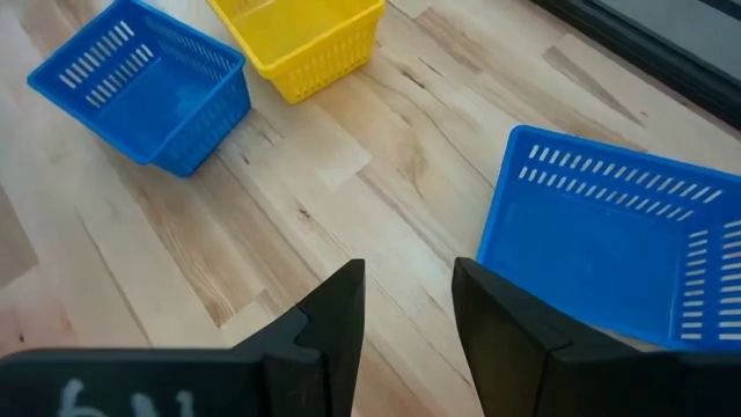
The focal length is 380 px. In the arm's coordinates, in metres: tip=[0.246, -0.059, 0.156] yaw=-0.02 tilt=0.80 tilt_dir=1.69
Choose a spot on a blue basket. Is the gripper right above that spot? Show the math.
Blue basket: at (613, 232)
Where the gripper would land: (420, 338)
Gap right in the picture ≈ 0.141 m
Gap up in the picture ≈ 0.071 m
Picture right, in the arm's axes = (cos(yaw), sin(yaw)) = (cos(-0.02), sin(-0.02)) = (1.000, -0.020)
Picture up, in the arm's axes = (-sin(yaw), cos(yaw)) = (0.020, 1.000)
Move = gap right · picture right + gap up · picture up = 0.141 · (1.000, -0.020) + 0.071 · (0.020, 1.000) = (0.142, 0.068) m
New position = tip + move = (0.246, -0.059) + (0.142, 0.068) = (0.388, 0.009) m
Length of the move = √(0.142² + 0.068²) = 0.157 m
Lined up (within 0.02 m)? 0.157 ≥ 0.02, so no
